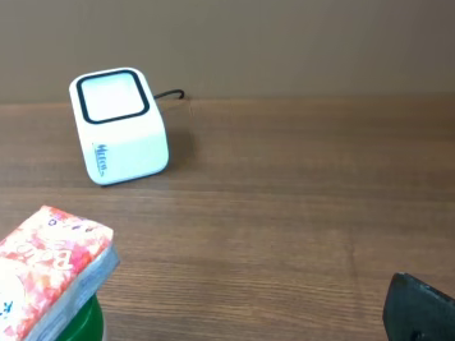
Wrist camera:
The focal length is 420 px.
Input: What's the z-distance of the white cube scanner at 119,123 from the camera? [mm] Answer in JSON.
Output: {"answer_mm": 432}
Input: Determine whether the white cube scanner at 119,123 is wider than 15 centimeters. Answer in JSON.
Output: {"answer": false}
